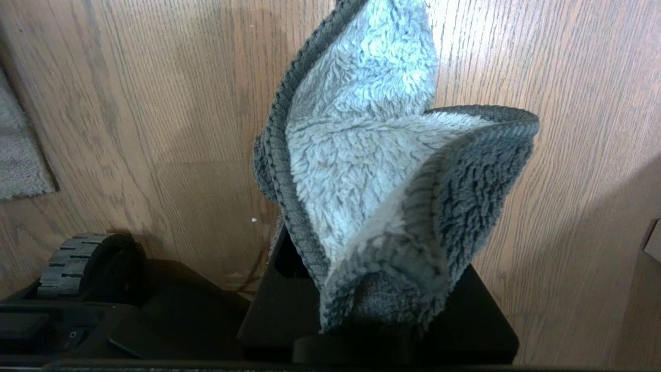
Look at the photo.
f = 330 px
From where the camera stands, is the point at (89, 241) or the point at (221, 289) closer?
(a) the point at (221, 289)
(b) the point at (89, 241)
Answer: (b)
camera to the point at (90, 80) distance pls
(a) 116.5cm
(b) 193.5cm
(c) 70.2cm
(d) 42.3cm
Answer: (d)
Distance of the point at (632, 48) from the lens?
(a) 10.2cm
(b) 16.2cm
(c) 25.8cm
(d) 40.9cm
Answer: (d)
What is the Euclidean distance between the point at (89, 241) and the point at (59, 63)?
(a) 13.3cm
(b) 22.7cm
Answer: (b)
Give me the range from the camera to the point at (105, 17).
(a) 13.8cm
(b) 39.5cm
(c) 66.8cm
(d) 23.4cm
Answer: (b)
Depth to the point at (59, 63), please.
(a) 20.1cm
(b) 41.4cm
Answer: (b)
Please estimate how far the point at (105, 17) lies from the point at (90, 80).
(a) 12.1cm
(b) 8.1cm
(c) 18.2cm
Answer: (b)
